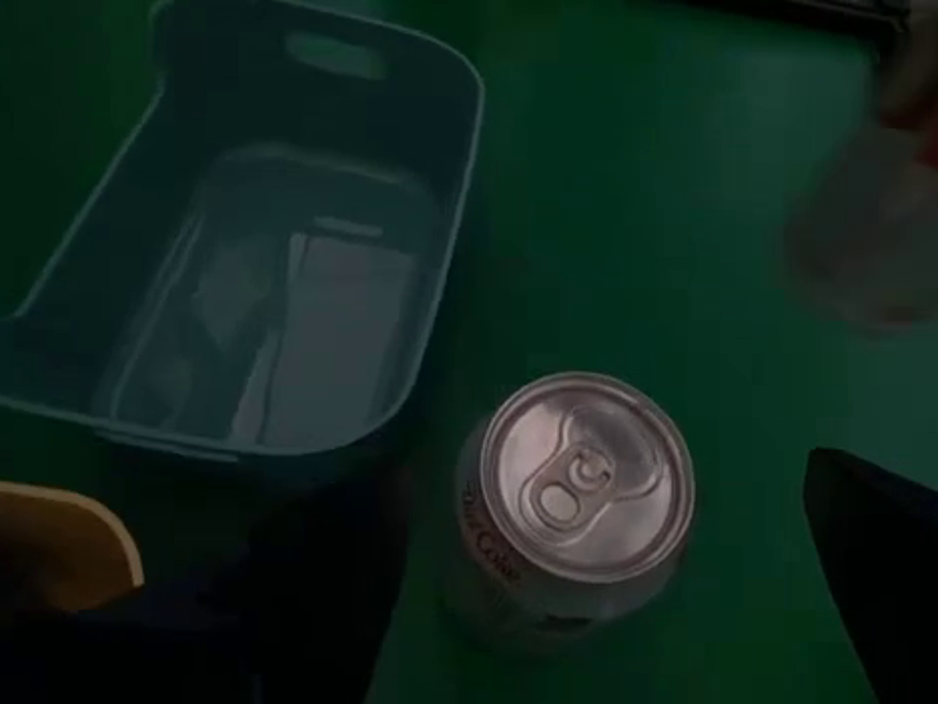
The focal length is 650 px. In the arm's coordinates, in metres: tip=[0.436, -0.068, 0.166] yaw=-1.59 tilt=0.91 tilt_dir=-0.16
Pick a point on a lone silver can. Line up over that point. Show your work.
Lone silver can: pixel (572, 502)
Where the gripper would land: (536, 552)
Error right in the picture ≈ 0.009 m
Error up in the picture ≈ 0.012 m
Picture right, in the arm's axes = (cos(yaw), sin(yaw)) = (cos(-1.59), sin(-1.59)) = (-0.019, -1.000)
Picture up, in the arm's axes = (-sin(yaw), cos(yaw)) = (1.000, -0.019)
Move = error right * picture right + error up * picture up = 0.009 * (-0.019, -1.000) + 0.012 * (1.000, -0.019) = (0.012, -0.009) m
Target = tip + move = (0.436, -0.068) + (0.012, -0.009) = (0.448, -0.077) m
Distance to move = sqrt(0.012^2 + (-0.009)^2) = 0.015 m
Already lined up (within 0.02 m)? 0.015 < 0.02, so yes
